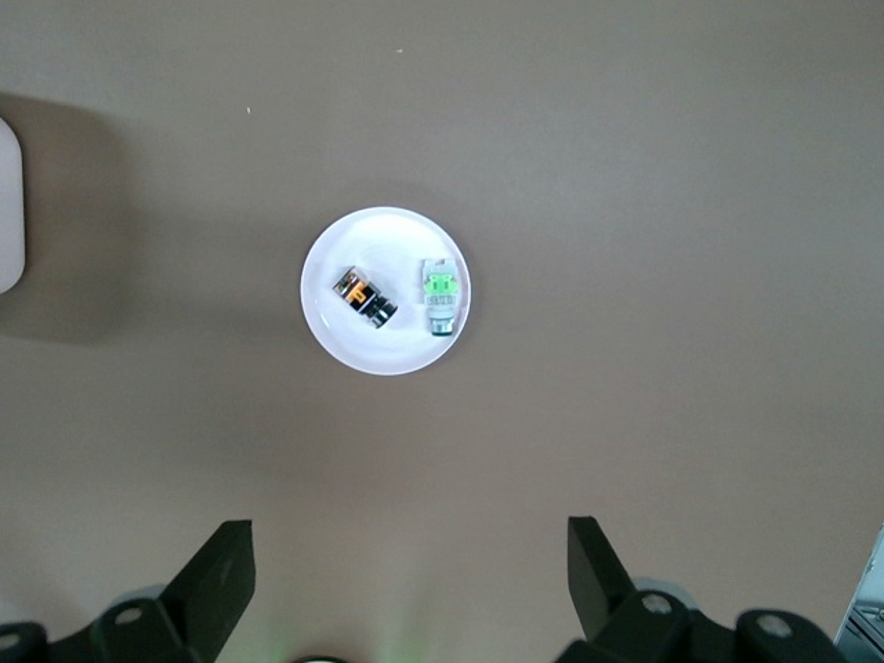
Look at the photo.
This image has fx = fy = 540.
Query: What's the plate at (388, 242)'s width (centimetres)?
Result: 18.4 cm
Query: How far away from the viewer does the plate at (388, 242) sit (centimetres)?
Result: 58.1 cm
